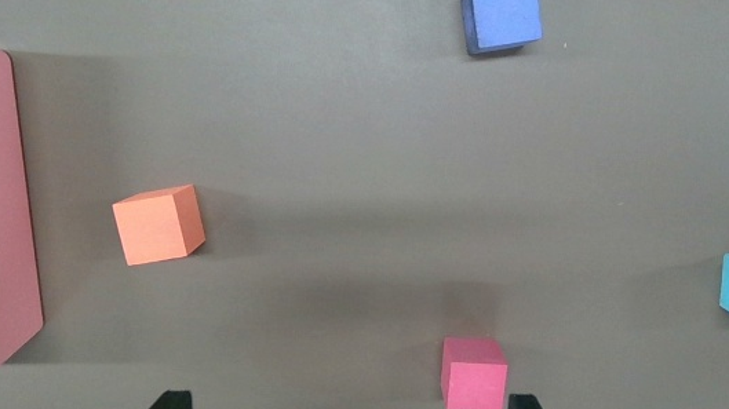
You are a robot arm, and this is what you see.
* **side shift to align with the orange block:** 8.1 inches to the left
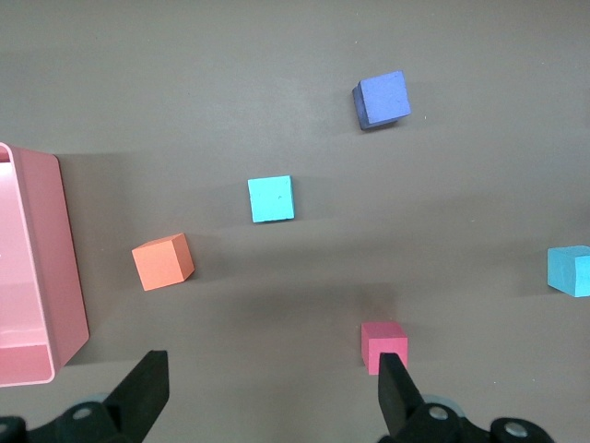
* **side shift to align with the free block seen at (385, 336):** 5.6 inches to the right
